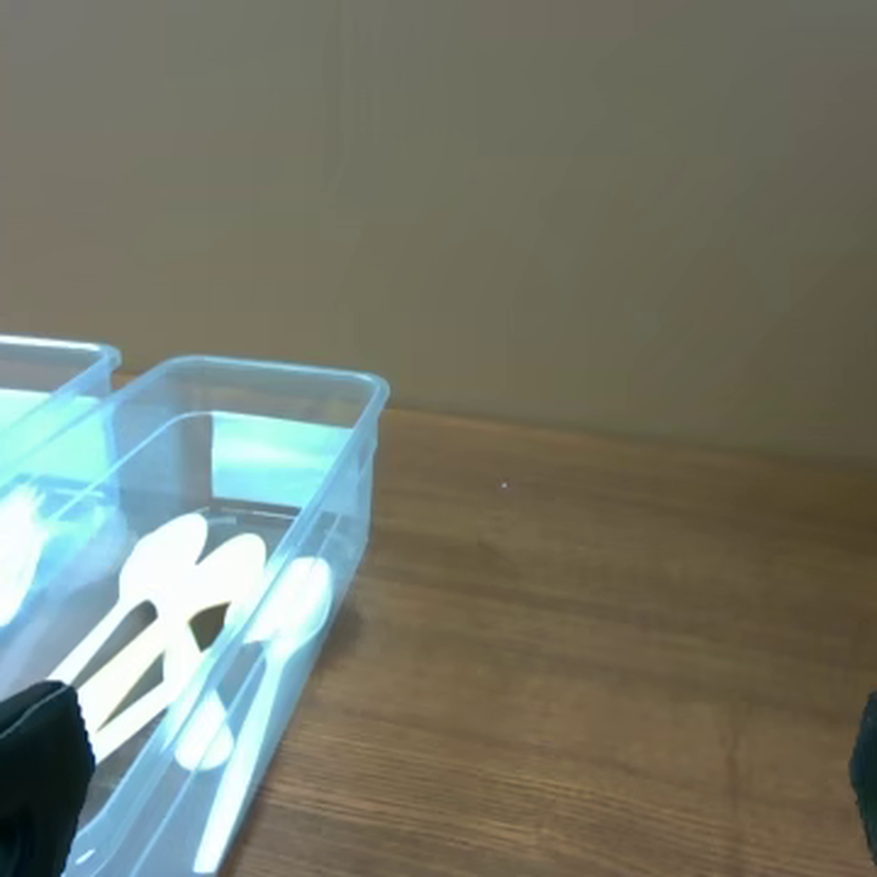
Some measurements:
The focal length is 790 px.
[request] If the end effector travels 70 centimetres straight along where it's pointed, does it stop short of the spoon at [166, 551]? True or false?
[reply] false
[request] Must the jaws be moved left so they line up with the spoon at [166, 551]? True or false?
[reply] true
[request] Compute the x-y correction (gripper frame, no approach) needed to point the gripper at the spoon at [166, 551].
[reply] left 15.9 centimetres, then down 15.4 centimetres
